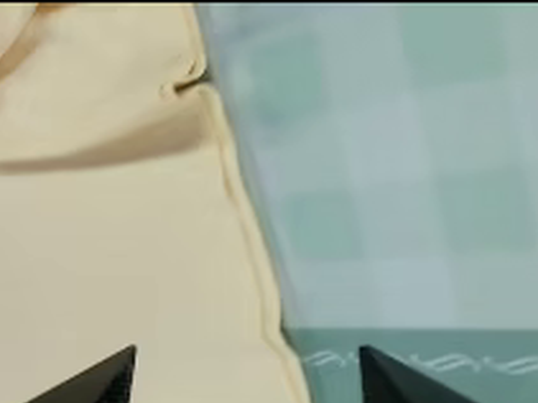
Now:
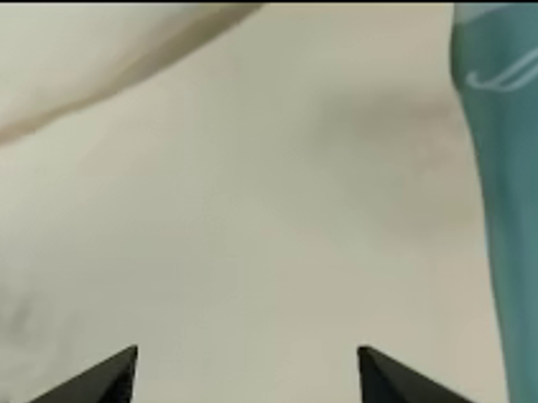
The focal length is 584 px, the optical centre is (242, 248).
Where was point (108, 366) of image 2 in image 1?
on the gripper
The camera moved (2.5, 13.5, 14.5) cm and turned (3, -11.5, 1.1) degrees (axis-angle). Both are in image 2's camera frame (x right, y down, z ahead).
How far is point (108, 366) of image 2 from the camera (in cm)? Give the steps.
In image 1: it moves with the camera, so can't triangulate
Estimated depth ≈ 17.4 cm
